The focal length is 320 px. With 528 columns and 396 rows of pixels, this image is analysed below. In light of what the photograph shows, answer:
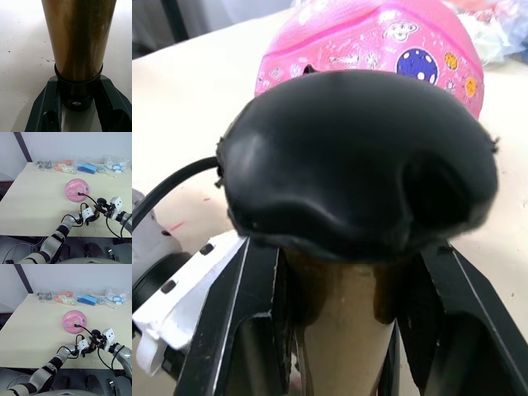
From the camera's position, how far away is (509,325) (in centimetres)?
6.2

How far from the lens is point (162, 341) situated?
0.133 meters

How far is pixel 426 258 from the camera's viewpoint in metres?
0.068

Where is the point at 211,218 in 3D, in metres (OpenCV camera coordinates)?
(-0.108, 0.019, 0.280)

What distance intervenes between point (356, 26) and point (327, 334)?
0.163m

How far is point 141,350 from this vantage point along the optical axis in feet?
0.450

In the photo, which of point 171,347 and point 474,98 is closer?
point 171,347

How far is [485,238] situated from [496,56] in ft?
1.135

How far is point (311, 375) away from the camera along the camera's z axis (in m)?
0.088

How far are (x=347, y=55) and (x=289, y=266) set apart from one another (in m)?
0.147

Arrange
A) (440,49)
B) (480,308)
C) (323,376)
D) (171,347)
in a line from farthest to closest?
(440,49), (171,347), (323,376), (480,308)

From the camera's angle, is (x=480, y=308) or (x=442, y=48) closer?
(x=480, y=308)

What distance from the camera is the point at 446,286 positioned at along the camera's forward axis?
6.4 centimetres

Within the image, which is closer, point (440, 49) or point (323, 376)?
point (323, 376)

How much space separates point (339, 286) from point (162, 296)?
110mm

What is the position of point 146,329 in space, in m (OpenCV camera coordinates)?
(-0.079, 0.057, 0.130)

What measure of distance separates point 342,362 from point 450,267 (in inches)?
1.48

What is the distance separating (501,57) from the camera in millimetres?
474

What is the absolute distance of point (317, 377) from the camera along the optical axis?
0.087m

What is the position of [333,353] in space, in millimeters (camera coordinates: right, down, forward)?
(1, 38, 79)

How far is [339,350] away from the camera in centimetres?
7.8

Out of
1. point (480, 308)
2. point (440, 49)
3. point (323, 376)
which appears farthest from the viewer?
point (440, 49)

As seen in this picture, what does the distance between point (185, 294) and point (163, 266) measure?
0.039m
